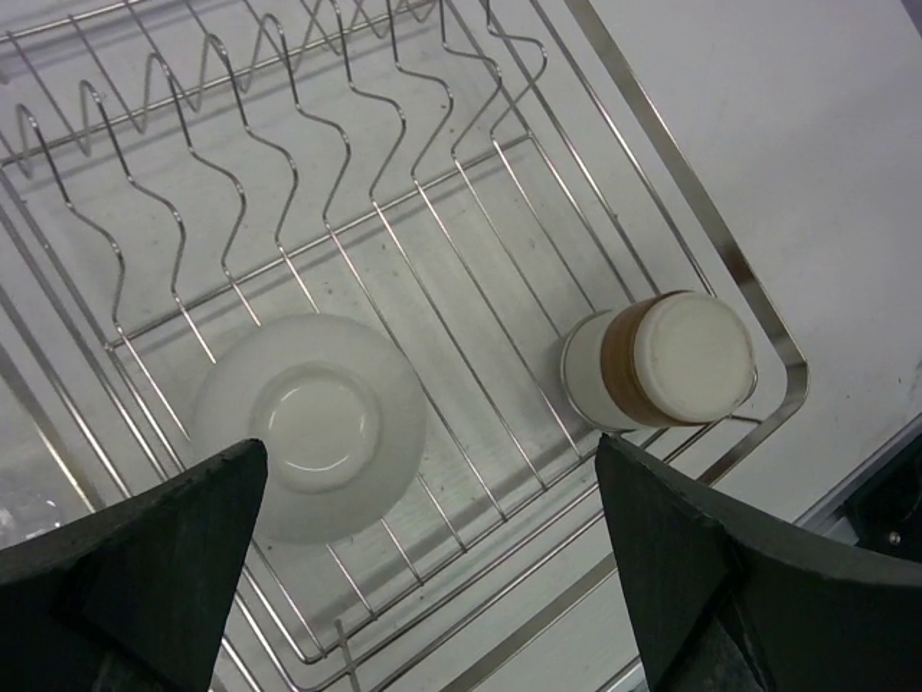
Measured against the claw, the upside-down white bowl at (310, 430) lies left.
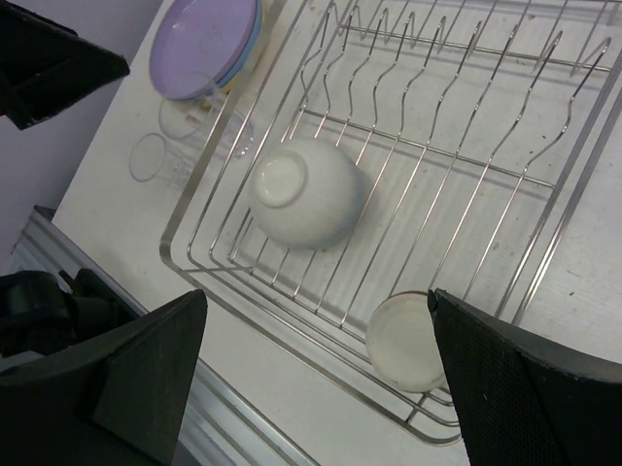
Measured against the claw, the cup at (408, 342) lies right.
